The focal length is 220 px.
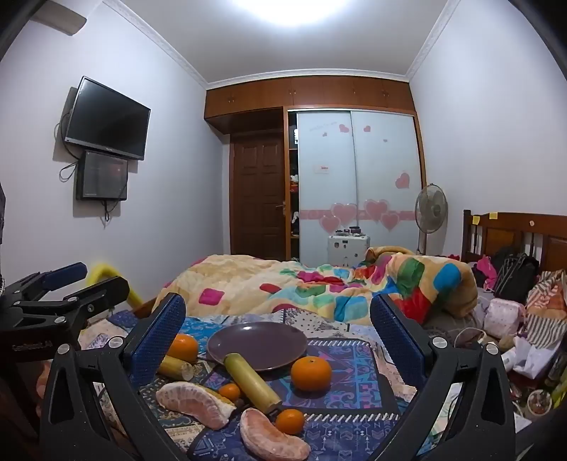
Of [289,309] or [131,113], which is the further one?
[131,113]

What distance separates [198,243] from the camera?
7.848 ft

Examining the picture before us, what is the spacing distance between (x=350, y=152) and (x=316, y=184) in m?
0.515

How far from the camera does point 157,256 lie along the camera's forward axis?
1689mm

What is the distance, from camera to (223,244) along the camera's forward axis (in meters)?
3.092

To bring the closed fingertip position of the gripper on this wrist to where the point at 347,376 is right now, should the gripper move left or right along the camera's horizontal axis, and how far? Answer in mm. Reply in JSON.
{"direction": "right", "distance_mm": 114}

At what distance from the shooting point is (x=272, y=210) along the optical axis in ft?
9.587

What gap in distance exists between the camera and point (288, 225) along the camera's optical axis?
7.533ft

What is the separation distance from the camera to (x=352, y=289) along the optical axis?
30.80 inches

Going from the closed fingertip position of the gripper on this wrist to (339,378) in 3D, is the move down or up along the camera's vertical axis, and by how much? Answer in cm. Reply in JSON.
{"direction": "down", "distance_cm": 19.7}

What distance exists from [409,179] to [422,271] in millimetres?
1804

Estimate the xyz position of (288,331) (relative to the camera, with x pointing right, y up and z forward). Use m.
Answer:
(0.026, -0.211, 0.452)

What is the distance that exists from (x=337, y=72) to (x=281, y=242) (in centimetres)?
229.7

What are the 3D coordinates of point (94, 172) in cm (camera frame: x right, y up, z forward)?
(-109.1, 37.7, 93.3)

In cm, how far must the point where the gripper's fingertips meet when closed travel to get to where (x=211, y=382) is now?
27.6

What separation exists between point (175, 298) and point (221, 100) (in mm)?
2850

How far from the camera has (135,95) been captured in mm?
1204

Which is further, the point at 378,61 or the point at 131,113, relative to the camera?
the point at 378,61

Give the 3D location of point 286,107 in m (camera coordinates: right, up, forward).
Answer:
(0.106, 1.423, 2.166)

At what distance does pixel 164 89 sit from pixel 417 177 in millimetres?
2737

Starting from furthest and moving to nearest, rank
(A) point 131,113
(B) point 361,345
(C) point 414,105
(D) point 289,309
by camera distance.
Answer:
1. (C) point 414,105
2. (A) point 131,113
3. (D) point 289,309
4. (B) point 361,345

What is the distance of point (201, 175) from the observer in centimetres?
244.3

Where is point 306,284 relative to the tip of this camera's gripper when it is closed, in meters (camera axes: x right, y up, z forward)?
(0.129, -0.183, 0.823)

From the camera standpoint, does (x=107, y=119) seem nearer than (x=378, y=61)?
Yes

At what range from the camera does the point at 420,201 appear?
5.021ft

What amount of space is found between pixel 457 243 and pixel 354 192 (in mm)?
1168

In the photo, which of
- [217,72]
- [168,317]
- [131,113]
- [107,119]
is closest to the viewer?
[168,317]
